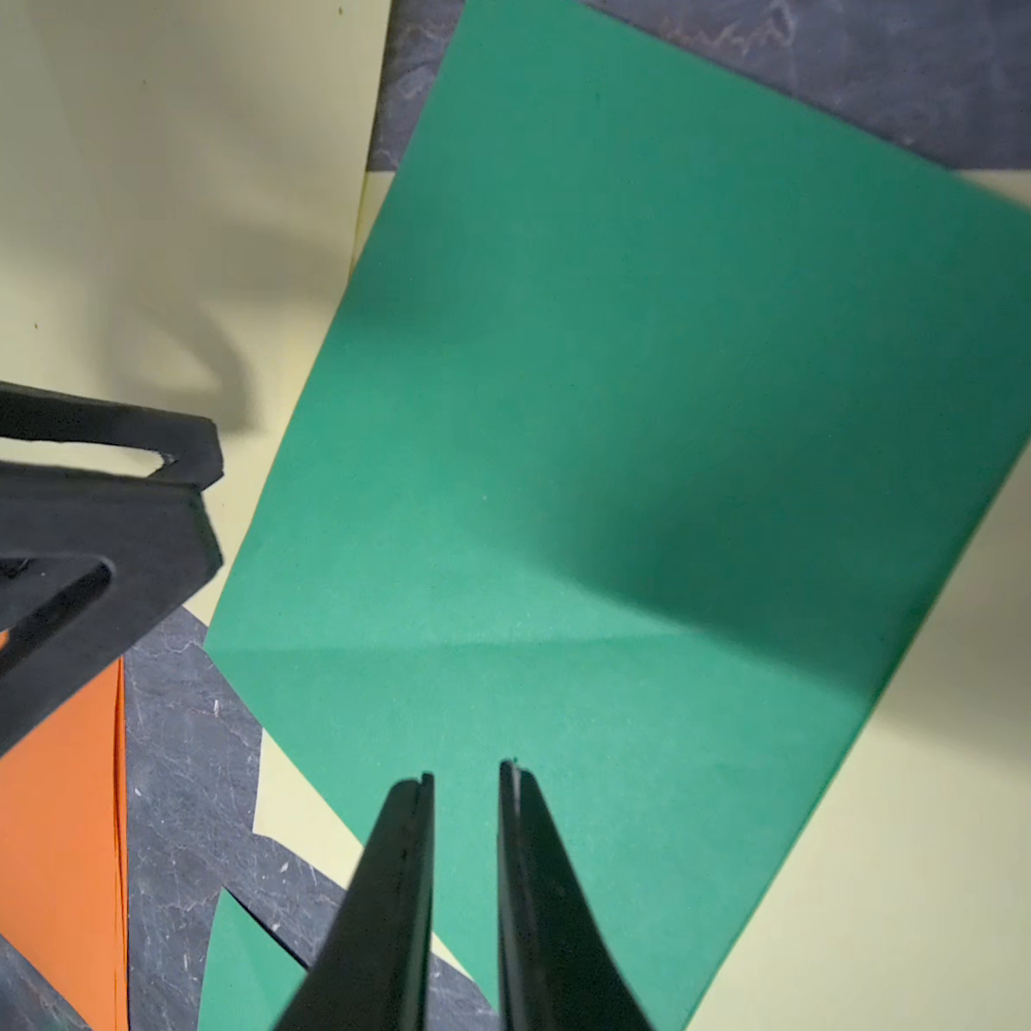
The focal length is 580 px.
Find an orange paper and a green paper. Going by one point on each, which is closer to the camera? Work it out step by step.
Orange paper: pixel (31, 835), depth ≈ 28.3 cm
Green paper: pixel (701, 352), depth ≈ 11.0 cm
Depths: 11.0 < 28.3
Closer: green paper
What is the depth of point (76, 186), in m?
0.197
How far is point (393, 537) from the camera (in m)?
0.151
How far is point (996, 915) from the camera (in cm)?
10.0
